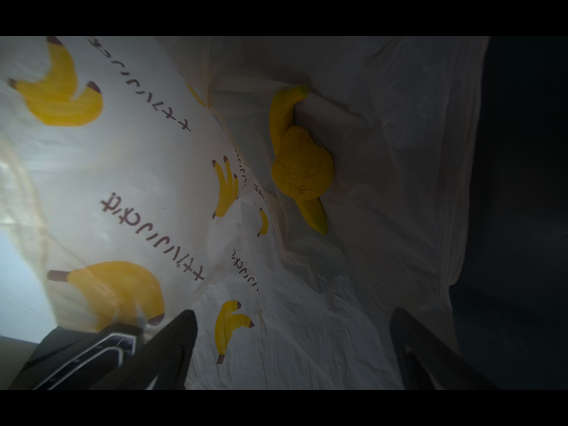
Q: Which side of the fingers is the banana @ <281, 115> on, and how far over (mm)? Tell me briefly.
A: 8 millimetres left, more or less.
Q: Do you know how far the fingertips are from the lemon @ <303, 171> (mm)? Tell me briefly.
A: 140 millimetres away.
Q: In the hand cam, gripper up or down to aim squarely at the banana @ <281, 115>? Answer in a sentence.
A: That's a move up.
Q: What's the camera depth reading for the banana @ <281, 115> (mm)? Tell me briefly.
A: Roughly 231 millimetres from the viewpoint.
